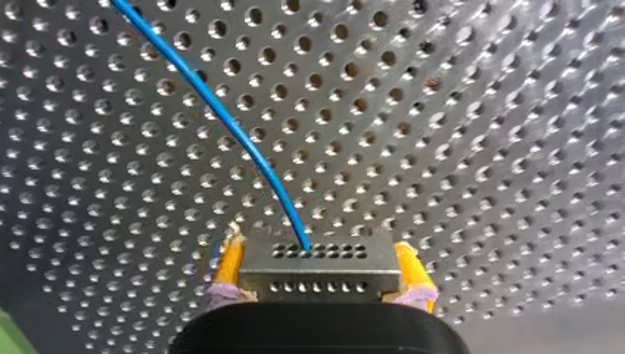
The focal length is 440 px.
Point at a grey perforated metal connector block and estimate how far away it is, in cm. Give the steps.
Pixel: (348, 272)
Opposite edges: (242, 267), (398, 269)
Apparent size = sqrt((398 - 242)**2 + (269 - 267)**2) = 156 px
Physical size ~ 4.0 cm
Depth = focal length * physical size / apparent size = 440 * 4.0 / 156 = 11.3 cm
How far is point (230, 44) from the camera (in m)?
0.235
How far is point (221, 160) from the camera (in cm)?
27.0
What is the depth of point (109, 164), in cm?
27.3
